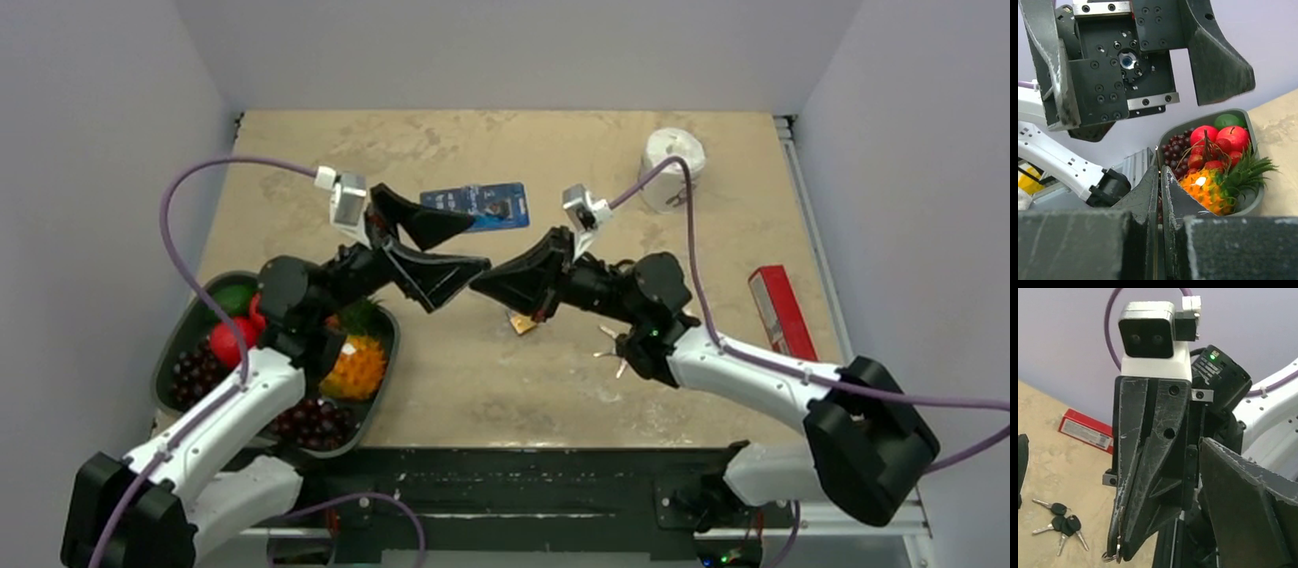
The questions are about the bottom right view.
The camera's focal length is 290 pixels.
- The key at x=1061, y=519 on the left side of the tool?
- Yes.
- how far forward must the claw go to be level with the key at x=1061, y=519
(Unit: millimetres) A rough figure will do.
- 97 millimeters.
